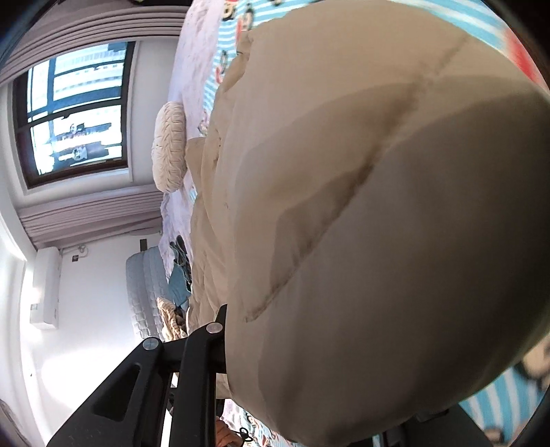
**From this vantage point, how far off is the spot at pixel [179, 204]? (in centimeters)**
92.3

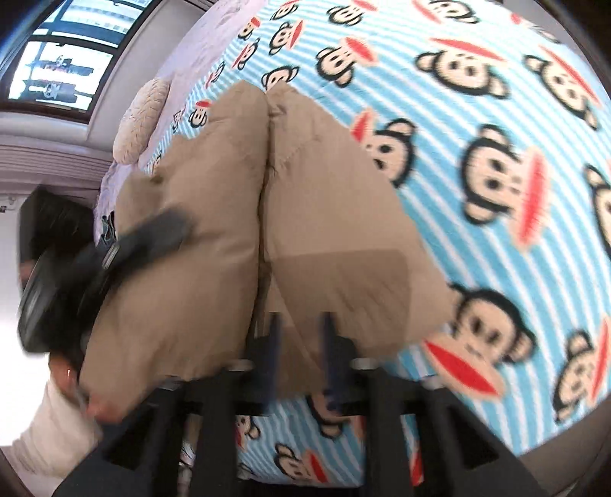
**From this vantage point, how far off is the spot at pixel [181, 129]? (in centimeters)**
41.5

